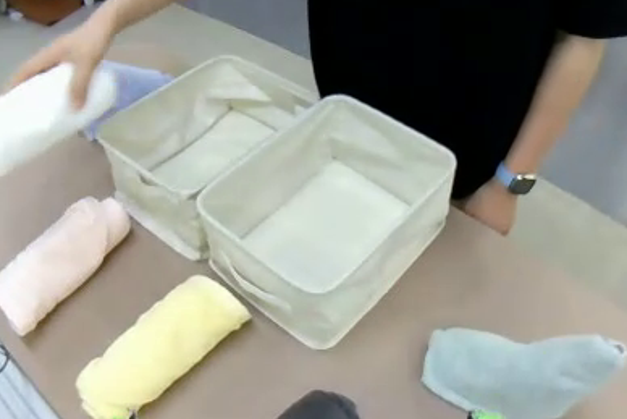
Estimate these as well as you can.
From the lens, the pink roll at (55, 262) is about 75.0 cm away.
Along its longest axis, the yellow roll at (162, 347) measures 22.9 cm.
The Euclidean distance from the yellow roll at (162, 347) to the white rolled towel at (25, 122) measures 31.8 cm.
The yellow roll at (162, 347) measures 8.7 cm across.
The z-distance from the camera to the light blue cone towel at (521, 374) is 57.7 cm.
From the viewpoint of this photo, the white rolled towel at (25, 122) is 63.8 cm away.
